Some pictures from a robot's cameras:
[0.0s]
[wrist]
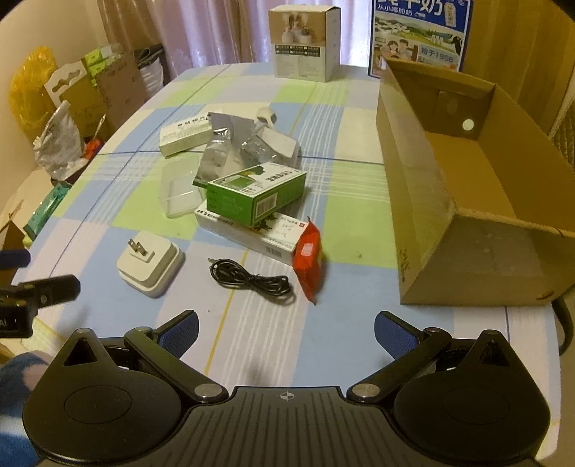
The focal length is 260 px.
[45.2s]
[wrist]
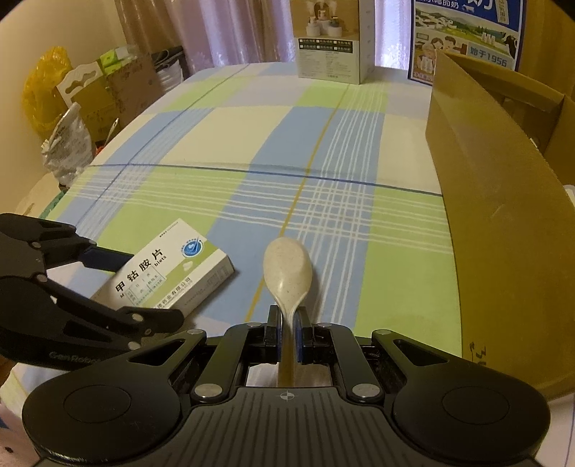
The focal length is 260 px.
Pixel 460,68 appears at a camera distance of 15.2 centimetres.
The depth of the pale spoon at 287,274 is 15.4 centimetres.
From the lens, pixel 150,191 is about 30.3 centimetres away.
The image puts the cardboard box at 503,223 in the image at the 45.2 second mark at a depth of 11.4 centimetres.
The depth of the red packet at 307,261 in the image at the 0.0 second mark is 22.8 centimetres.
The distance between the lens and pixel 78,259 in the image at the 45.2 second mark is 16.0 centimetres.
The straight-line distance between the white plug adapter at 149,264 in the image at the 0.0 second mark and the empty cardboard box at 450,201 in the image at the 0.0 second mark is 26.6 centimetres.
